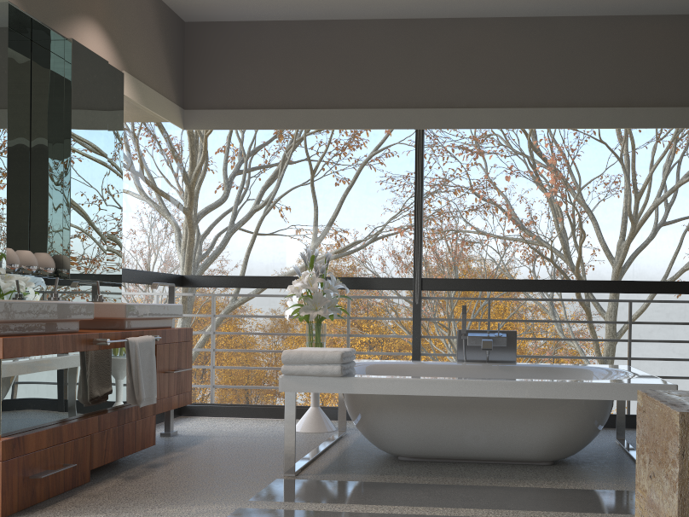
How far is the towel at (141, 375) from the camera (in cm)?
393.0
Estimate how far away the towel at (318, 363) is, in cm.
389.8
